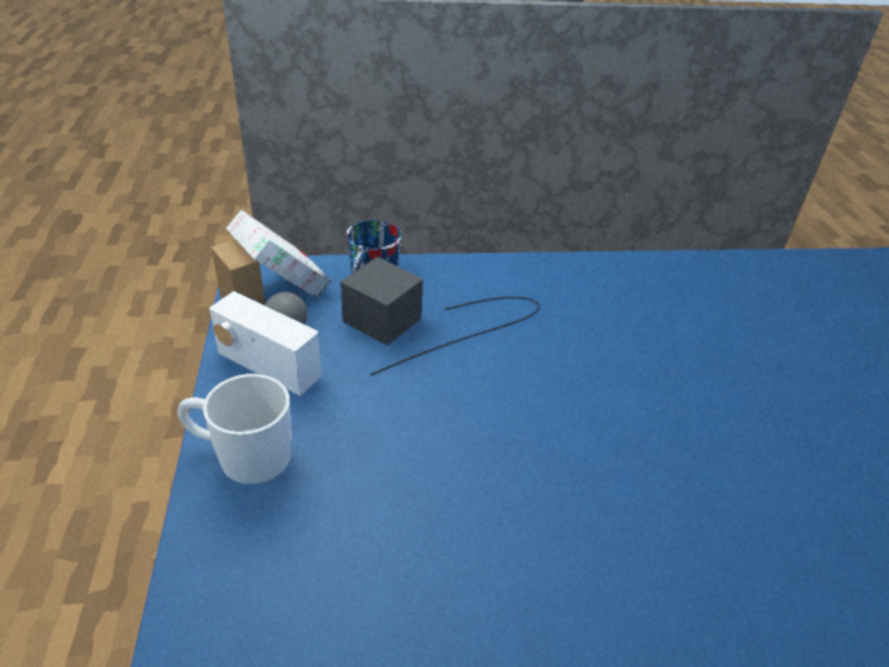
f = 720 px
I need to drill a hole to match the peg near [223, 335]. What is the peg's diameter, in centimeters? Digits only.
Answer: 3
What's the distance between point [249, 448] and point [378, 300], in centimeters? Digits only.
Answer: 27
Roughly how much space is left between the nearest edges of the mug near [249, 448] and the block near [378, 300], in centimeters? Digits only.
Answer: 19
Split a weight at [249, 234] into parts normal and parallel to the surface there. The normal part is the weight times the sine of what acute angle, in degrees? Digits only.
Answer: 50
